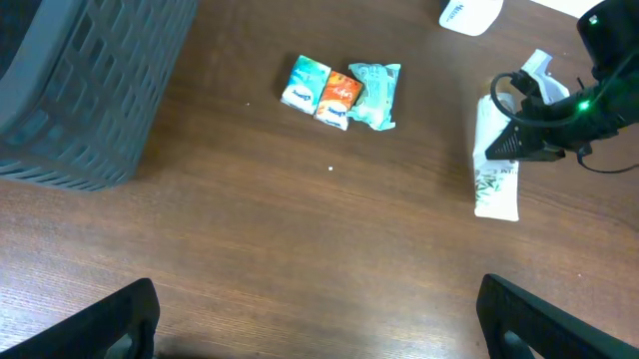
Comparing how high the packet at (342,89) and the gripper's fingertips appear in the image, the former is higher.
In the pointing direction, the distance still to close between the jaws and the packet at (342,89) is 40.8 cm.
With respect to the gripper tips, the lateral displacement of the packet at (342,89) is 3.2 cm right.
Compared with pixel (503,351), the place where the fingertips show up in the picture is higher.
